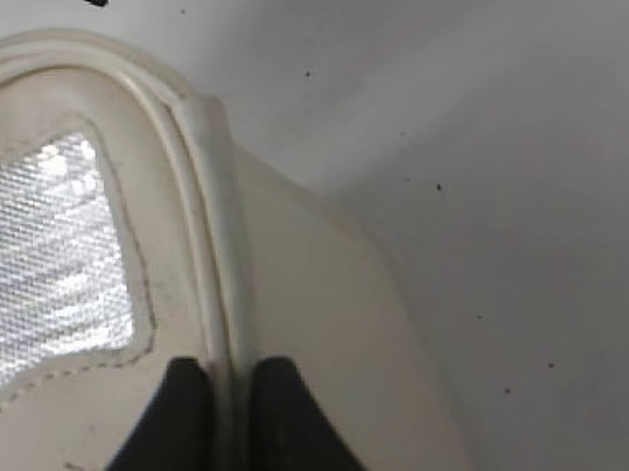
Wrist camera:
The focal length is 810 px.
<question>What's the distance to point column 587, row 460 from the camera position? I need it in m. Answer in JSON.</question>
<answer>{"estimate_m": 0.225}</answer>
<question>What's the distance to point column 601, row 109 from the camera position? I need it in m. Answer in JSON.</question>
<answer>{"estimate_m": 0.239}</answer>
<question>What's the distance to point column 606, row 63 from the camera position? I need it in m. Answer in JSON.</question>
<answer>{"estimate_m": 0.240}</answer>
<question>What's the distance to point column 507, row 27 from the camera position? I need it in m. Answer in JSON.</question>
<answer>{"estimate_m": 0.254}</answer>
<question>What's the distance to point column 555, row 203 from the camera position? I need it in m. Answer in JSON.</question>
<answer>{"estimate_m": 0.239}</answer>
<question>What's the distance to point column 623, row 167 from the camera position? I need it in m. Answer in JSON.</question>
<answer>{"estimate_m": 0.234}</answer>
